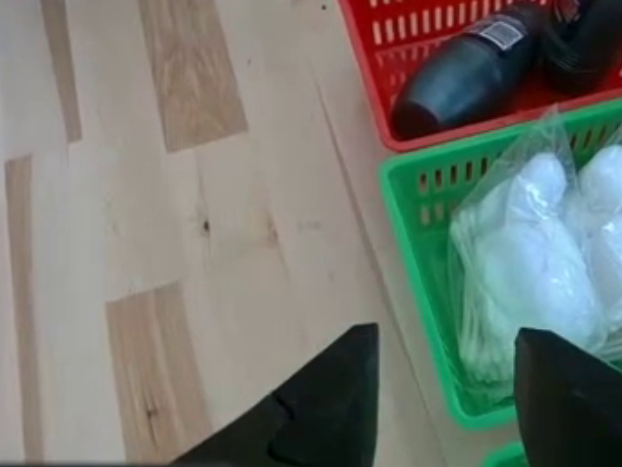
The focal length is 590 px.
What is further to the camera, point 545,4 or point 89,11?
point 89,11

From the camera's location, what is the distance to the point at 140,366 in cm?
28.6

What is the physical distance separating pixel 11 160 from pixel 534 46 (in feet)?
0.949

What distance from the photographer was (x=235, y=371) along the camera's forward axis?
0.277 meters

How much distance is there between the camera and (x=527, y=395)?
0.300ft

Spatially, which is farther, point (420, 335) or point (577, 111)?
point (420, 335)

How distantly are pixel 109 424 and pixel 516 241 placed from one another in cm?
19.7

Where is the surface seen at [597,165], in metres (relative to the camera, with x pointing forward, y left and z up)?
(0.228, -0.117, 0.028)

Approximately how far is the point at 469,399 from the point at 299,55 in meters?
0.220

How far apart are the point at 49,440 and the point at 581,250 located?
245 mm

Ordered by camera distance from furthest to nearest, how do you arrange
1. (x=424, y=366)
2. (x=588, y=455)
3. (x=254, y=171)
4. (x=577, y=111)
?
(x=254, y=171), (x=424, y=366), (x=577, y=111), (x=588, y=455)

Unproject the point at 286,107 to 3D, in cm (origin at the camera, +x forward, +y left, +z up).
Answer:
(33.3, 1.2, 7.0)

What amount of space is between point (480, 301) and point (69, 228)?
215 millimetres

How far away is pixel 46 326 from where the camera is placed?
302 mm

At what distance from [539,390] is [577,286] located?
11.8 centimetres

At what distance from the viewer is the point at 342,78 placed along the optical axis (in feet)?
1.101

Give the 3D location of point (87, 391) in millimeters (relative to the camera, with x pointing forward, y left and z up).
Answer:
(285, 102, -73)

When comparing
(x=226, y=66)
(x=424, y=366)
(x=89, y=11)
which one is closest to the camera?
(x=424, y=366)

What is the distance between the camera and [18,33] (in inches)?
15.19

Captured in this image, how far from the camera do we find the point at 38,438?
0.918 ft

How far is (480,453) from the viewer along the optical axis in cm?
24.4

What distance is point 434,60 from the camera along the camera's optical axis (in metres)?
0.282

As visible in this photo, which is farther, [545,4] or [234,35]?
[234,35]
